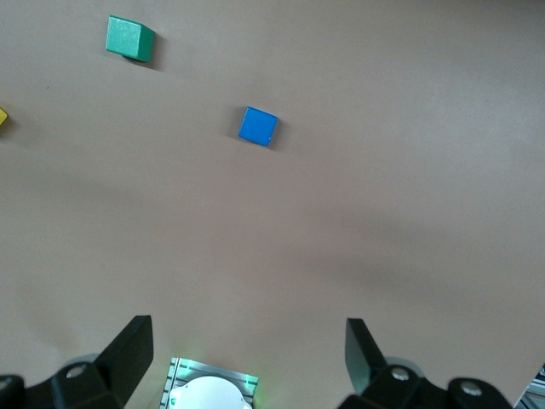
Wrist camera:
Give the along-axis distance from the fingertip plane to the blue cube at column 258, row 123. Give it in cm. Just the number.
37.8

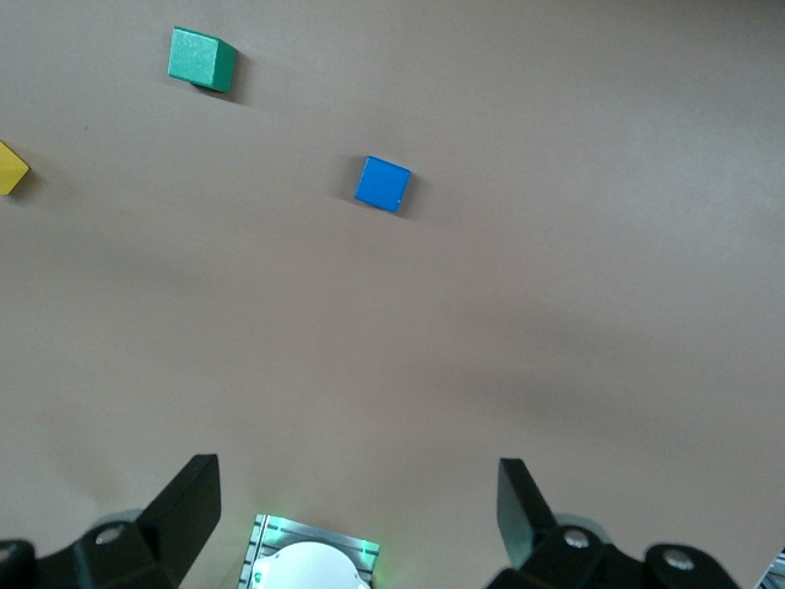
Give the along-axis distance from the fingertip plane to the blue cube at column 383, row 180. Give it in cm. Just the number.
38.2

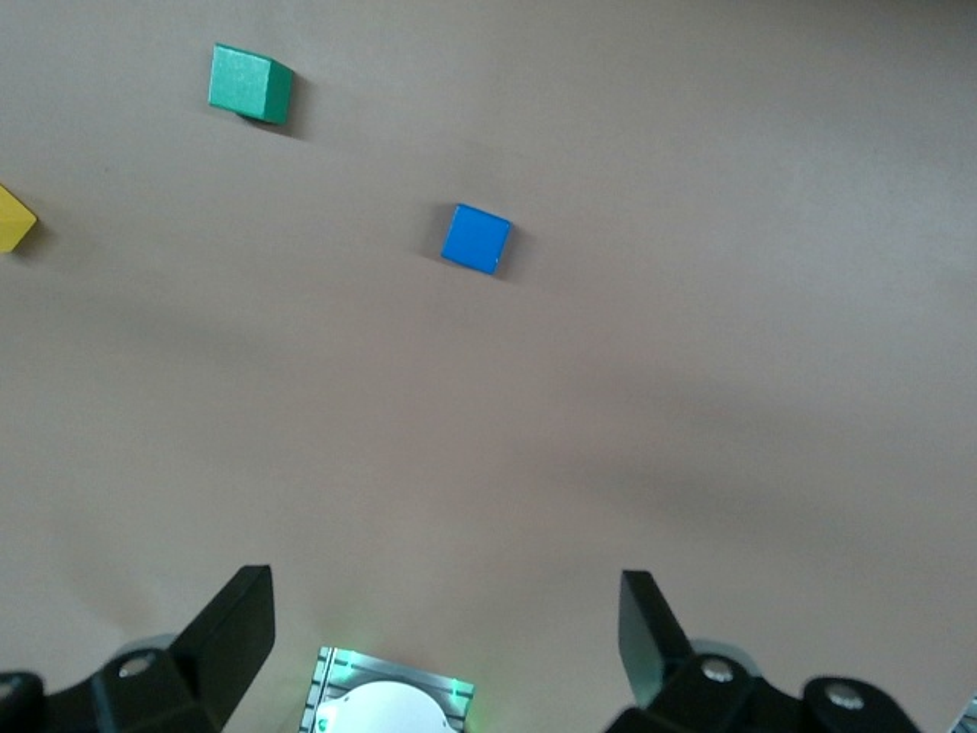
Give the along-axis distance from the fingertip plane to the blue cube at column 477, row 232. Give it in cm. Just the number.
37.9

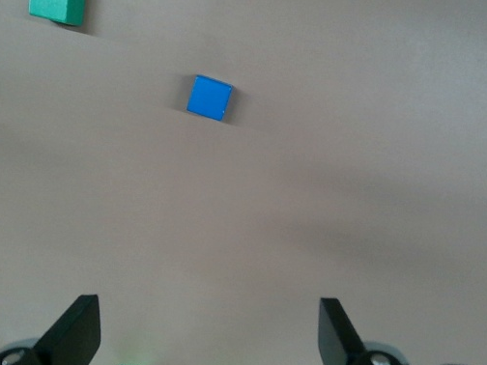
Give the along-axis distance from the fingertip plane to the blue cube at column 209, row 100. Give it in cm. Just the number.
35.8

